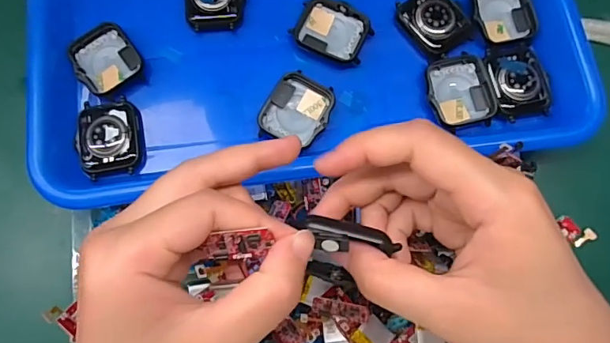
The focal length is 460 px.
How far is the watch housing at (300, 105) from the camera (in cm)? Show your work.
Endpoints: (301, 73), (267, 137)
Physical size ≈ 4.4 cm
Size in the image = √((301 − 267)² + (137 − 73)²) = 72 px
Distance = focal length × physical size ÷ size in the image = 460 × 4.4 ÷ 72 = 28.1 cm
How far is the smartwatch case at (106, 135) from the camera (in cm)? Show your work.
Endpoints: (110, 102), (110, 175)
Physical size ≈ 4.3 cm
Size in the image = 175 − 102 = 73 px
Distance = focal length × physical size ÷ size in the image = 460 × 4.3 ÷ 73 = 27.1 cm
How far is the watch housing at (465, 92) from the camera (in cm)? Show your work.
Endpoints: (453, 58), (467, 126)
Physical size ≈ 4.3 cm
Size in the image = √((467 − 453)² + (126 − 58)²) = 69 px
Distance = focal length × physical size ÷ size in the image = 460 × 4.3 ÷ 69 = 28.7 cm
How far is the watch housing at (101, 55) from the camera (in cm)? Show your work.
Endpoints: (77, 78), (133, 44)
Physical size ≈ 4.0 cm
Size in the image = √((133 − 77)² + (78 − 44)²) = 66 px
Distance = focal length × physical size ÷ size in the image = 460 × 4.0 ÷ 66 = 27.9 cm
